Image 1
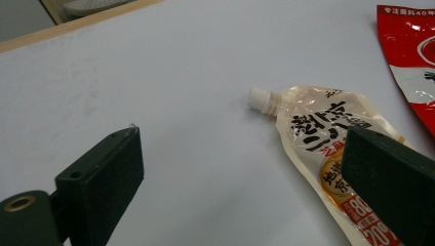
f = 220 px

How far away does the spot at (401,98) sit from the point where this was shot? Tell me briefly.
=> The spot at (401,98) sits about 0.202 metres away.
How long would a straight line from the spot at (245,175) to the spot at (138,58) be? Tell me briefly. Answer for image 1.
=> ~0.195 metres
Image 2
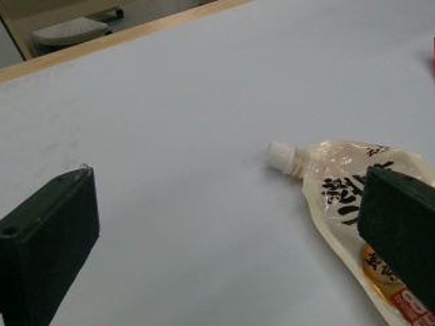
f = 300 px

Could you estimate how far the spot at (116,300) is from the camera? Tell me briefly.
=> It's about 0.160 metres away.
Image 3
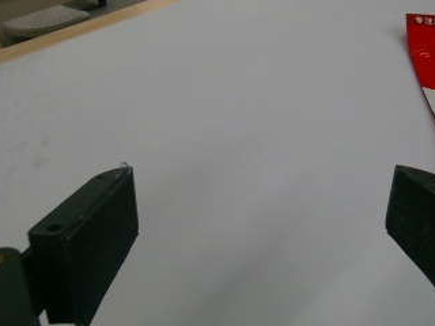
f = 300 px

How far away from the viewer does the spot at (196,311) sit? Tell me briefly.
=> About 0.149 metres from the camera.
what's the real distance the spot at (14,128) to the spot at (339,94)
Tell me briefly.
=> I'd say 0.278 metres.
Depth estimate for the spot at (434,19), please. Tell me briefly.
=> Close to 0.279 metres.
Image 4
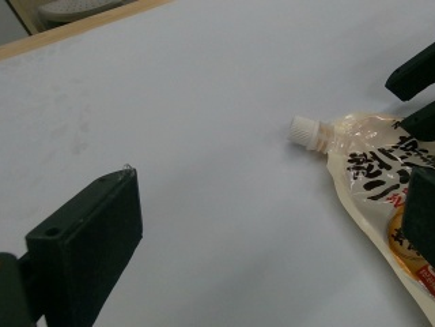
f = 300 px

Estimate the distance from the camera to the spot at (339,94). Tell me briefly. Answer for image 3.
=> About 0.244 metres from the camera.
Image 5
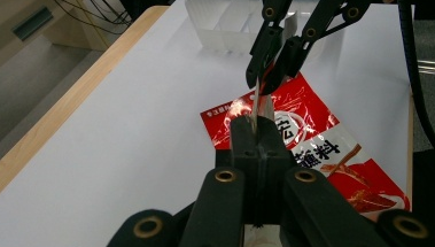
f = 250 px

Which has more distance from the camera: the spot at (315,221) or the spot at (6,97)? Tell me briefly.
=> The spot at (6,97), I'd say.
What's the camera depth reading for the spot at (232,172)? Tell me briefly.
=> Roughly 0.075 metres from the viewpoint.
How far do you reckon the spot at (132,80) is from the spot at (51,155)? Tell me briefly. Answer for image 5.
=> ~0.179 metres
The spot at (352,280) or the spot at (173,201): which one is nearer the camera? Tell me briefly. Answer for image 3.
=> The spot at (352,280) sits closer.
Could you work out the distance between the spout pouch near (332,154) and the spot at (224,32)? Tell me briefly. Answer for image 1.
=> Approximately 0.211 metres.
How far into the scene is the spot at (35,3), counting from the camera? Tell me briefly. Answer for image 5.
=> The spot at (35,3) sits about 1.257 metres away.
